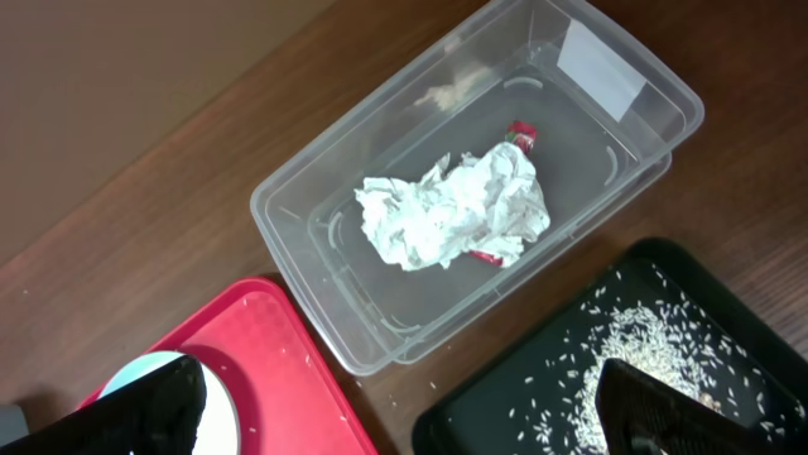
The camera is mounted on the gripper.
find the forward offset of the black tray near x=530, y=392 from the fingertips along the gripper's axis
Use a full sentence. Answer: Ignoring sideways offset, the black tray near x=530, y=392 is ahead of the fingertips along the gripper's pointing direction by 19.8 cm.
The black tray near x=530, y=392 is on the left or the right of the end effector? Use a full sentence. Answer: With respect to the fingers, the black tray near x=530, y=392 is located on the right.
